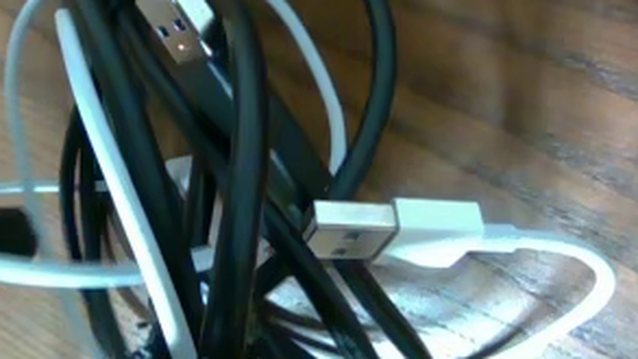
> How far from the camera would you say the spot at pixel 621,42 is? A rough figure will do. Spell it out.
fifteen centimetres
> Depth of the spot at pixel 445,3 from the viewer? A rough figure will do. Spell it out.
sixteen centimetres
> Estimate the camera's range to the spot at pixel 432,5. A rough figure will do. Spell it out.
sixteen centimetres
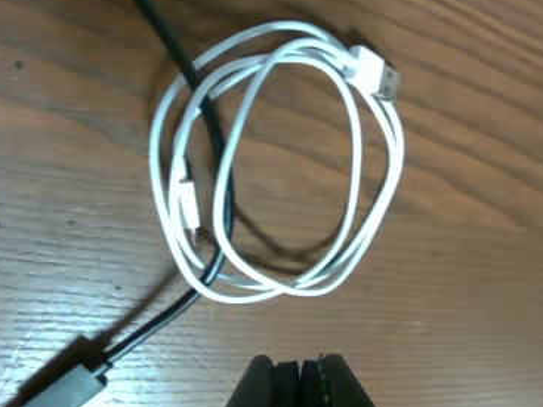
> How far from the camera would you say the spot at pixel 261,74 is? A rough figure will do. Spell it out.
sixteen centimetres
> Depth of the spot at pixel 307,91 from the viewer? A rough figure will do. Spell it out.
eighteen centimetres
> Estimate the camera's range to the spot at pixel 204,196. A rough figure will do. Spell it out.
eighteen centimetres
